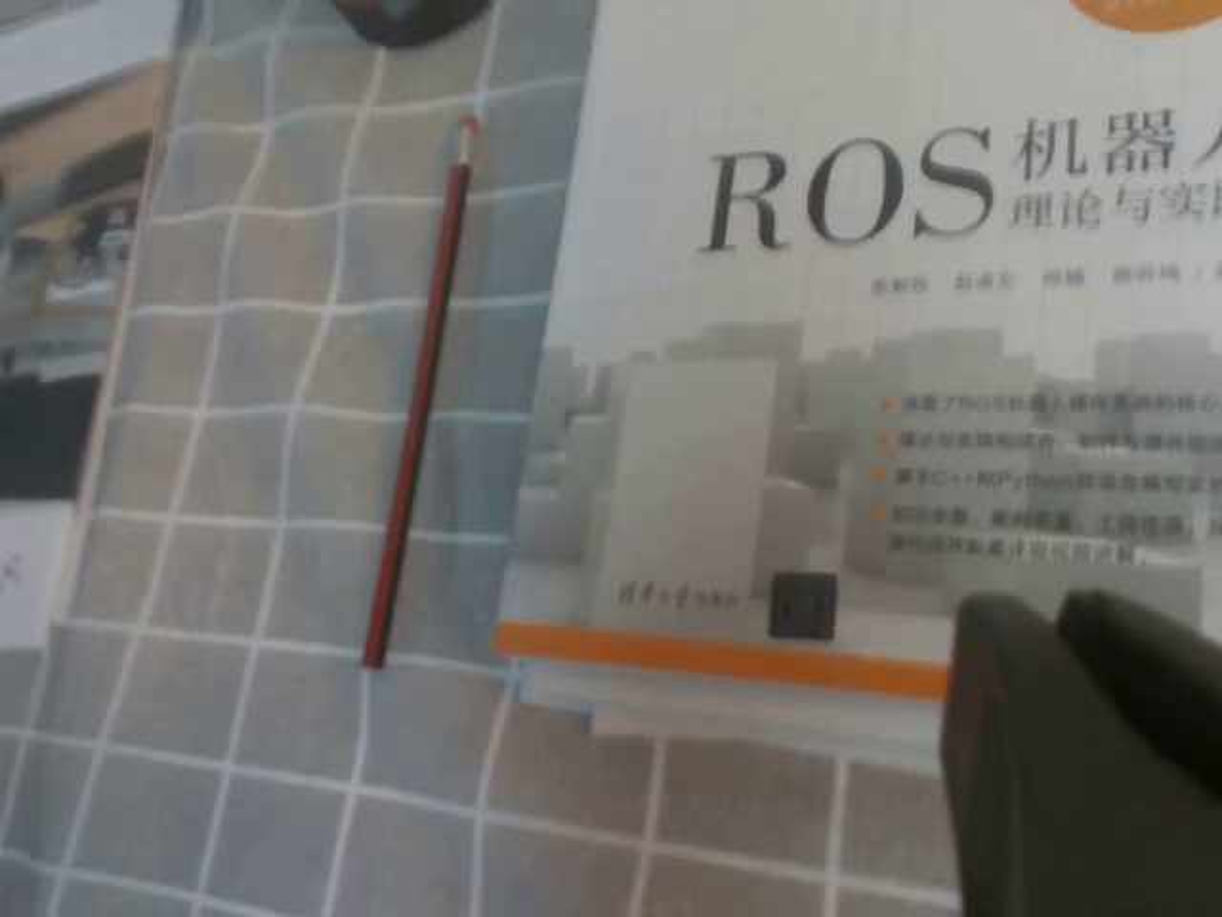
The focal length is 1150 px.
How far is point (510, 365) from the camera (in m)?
0.360
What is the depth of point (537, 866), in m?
0.307
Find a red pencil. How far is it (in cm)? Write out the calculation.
Pixel: (422, 392)
Opposite edges: (372, 668), (472, 115)
Apparent size = √((472 - 372)² + (668 - 115)²) = 562 px
Physical size ≈ 19.0 cm
Depth = focal length × physical size / apparent size = 1150 × 19.0 / 562 = 38.9 cm
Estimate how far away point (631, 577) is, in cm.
27.8
